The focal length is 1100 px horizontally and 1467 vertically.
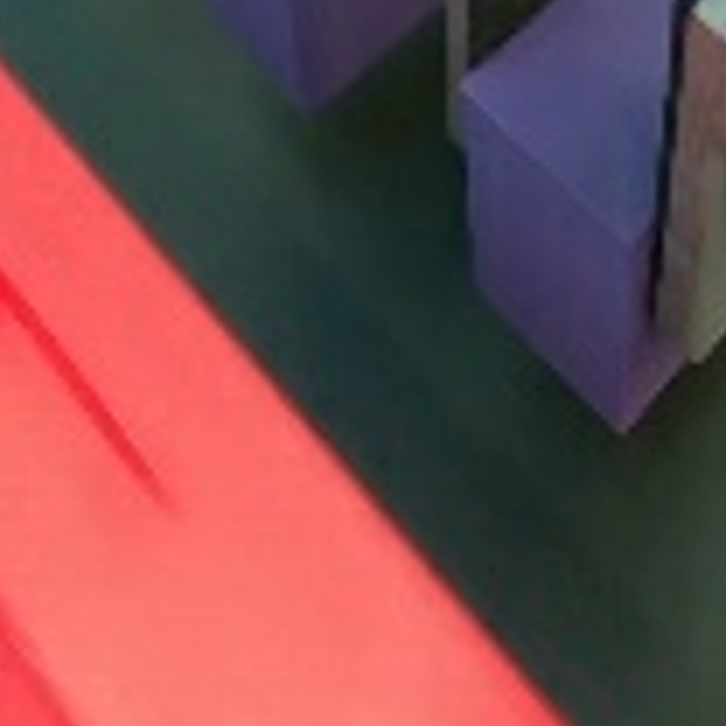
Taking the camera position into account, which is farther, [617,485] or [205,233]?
[205,233]

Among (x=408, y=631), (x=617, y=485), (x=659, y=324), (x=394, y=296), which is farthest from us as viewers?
(x=394, y=296)

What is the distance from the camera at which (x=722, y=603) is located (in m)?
0.155

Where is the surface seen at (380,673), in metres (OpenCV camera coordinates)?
(0.002, 0.021, 0.100)

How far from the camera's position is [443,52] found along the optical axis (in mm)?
215

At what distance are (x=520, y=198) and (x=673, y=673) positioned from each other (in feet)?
0.181

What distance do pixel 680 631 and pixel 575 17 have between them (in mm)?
68

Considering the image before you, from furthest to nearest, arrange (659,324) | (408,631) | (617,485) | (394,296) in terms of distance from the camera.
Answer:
(394,296) → (617,485) → (659,324) → (408,631)

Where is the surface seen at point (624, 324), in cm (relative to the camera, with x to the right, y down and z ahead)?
(3.5, -0.4, 14.2)

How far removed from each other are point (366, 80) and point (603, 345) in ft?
0.273

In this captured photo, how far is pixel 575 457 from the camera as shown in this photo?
0.558ft

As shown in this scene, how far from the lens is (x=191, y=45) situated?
225 mm

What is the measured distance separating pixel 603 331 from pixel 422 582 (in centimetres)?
5.5

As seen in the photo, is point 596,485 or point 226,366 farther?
point 596,485

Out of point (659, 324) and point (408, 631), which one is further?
point (659, 324)

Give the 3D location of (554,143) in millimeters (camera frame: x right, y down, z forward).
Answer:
(26, -22, 143)

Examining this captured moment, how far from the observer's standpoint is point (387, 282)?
0.628ft

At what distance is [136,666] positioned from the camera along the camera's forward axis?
0.342 feet

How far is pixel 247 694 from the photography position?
10.1cm

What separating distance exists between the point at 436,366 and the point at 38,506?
74mm

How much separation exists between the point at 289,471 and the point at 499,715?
0.029 metres

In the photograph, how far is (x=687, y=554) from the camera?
0.159m

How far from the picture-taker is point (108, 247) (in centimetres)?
12.8
